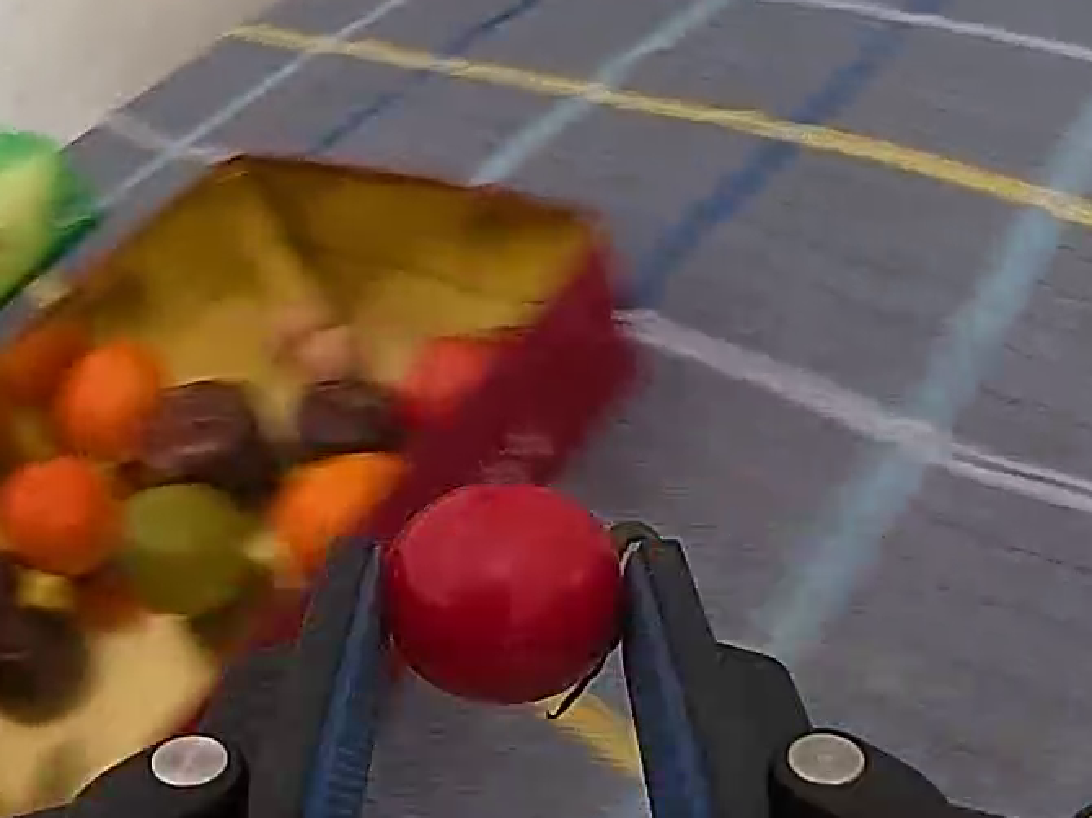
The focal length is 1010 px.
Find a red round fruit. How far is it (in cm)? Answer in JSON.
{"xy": [504, 577], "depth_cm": 10.7}
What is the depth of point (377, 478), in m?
0.250
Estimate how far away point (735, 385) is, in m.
0.277
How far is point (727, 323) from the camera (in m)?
0.297
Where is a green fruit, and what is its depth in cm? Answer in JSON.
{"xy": [186, 562], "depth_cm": 24.9}
